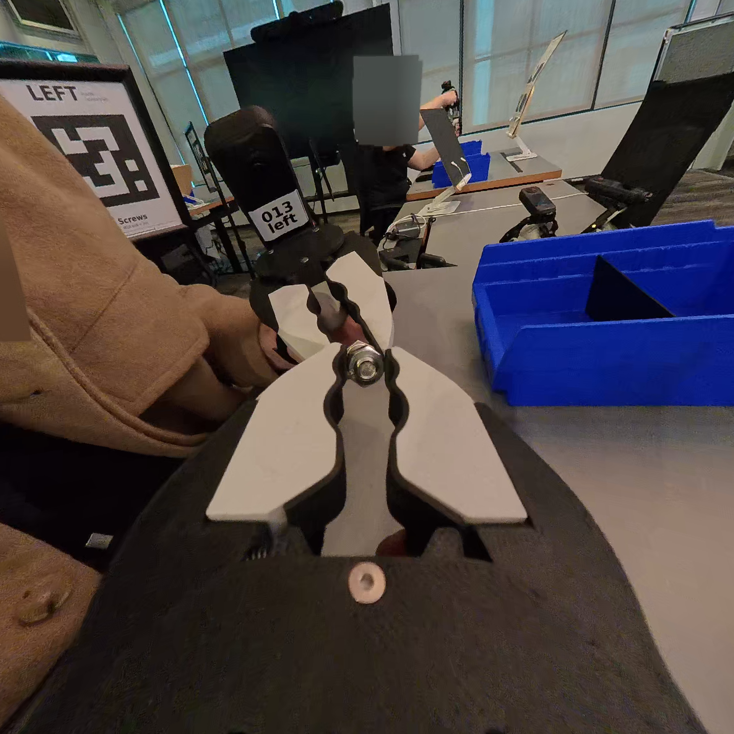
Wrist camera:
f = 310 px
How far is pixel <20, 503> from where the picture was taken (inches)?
7.2 inches
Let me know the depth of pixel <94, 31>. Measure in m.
3.740 metres
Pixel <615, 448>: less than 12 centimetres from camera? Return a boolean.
false
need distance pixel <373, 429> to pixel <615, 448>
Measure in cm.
21.3 centimetres
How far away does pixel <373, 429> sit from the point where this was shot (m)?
0.322 metres
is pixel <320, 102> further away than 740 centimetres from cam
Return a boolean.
false
